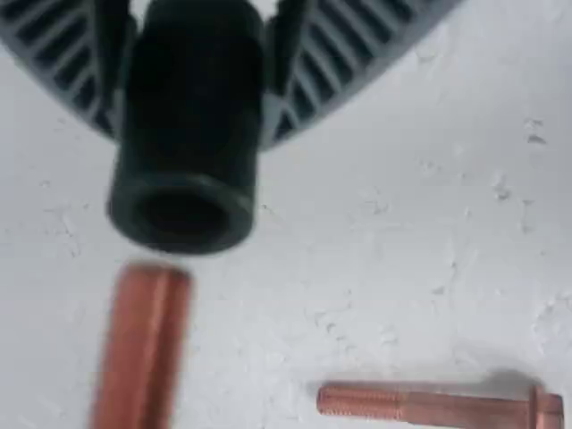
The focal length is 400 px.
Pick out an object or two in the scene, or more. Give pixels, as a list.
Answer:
- black sleeve (183, 152)

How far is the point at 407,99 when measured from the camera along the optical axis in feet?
0.91
